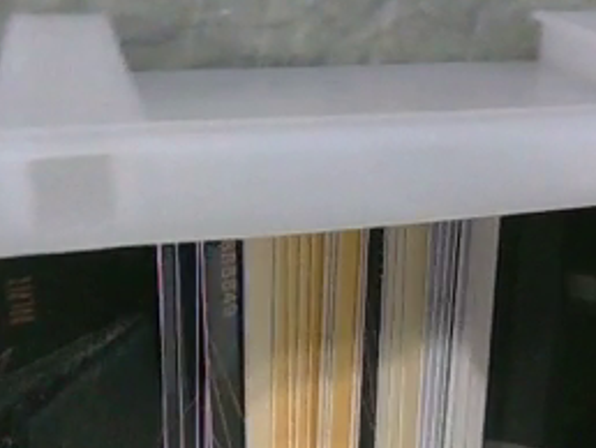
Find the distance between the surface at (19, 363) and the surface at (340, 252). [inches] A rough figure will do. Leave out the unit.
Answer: 2
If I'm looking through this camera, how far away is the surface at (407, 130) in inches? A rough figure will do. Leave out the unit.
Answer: 4
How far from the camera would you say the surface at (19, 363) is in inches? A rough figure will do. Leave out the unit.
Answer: 6
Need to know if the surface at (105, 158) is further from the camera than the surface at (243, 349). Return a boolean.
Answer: false
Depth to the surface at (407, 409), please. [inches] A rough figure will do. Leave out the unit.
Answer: 6
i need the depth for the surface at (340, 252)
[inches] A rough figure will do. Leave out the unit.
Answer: 6
